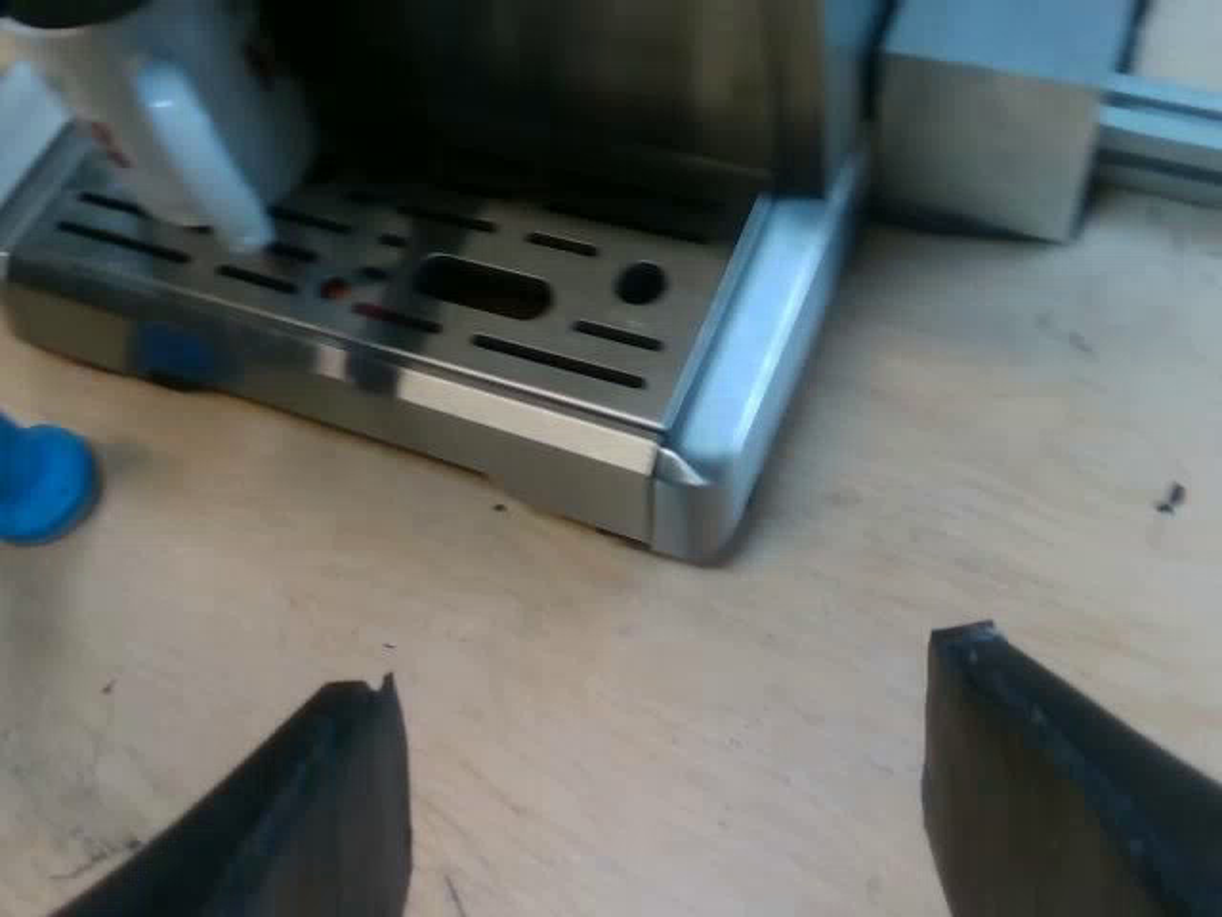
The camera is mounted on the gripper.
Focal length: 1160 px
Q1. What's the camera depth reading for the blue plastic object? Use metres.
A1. 0.455 meters

